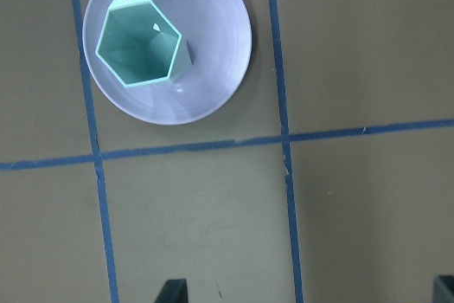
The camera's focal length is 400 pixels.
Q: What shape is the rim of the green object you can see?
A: Roughly a pentagon
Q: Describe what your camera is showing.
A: A green, angular cup sits on a pale lilac round plate, on a brownish-grey surface crossed by blue lines, with dark gripper tips just visible at the bottom edge.
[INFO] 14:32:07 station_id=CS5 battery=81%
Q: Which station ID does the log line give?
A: CS5
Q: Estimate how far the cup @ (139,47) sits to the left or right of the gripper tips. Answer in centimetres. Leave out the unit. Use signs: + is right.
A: -17.9
